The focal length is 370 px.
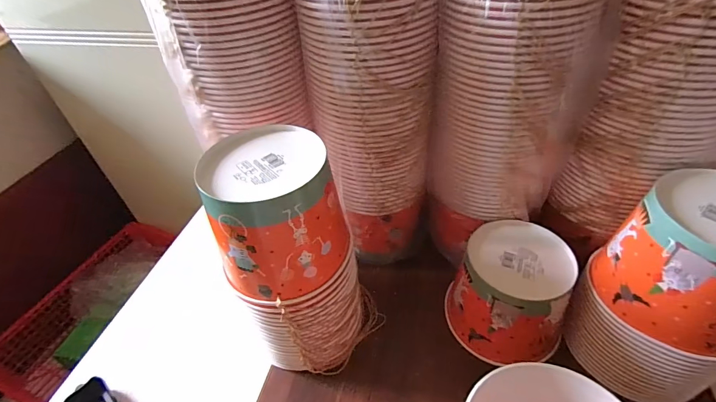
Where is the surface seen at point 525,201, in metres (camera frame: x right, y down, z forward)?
(0.219, 0.001, 0.484)

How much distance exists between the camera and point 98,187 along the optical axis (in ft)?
3.560

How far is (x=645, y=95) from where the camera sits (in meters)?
0.376

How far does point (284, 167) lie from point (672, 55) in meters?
0.385

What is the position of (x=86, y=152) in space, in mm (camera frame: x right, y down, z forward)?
(-758, -135, 1029)

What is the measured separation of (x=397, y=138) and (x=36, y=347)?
1067 mm

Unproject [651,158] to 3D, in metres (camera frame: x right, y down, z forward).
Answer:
(0.325, -0.047, 0.408)

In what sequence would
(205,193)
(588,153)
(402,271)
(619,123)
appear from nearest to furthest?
(205,193) → (619,123) → (588,153) → (402,271)

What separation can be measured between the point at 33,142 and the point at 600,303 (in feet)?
4.521

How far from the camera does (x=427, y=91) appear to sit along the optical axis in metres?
0.454

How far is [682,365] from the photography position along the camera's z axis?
0.409 m

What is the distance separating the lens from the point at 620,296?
1.349ft

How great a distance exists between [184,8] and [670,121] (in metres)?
0.522

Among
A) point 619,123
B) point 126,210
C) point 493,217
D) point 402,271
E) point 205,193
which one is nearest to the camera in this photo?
point 205,193

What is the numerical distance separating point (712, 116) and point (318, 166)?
0.396 meters

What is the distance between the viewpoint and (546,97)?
1.282ft

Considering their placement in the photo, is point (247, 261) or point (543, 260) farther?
point (543, 260)

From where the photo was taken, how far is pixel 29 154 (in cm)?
103.3

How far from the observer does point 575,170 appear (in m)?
0.474

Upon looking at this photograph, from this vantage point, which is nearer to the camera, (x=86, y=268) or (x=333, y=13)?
(x=333, y=13)

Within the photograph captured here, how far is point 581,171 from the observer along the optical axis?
18.43 inches

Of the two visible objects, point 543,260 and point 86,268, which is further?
point 86,268

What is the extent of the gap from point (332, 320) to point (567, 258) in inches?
12.18
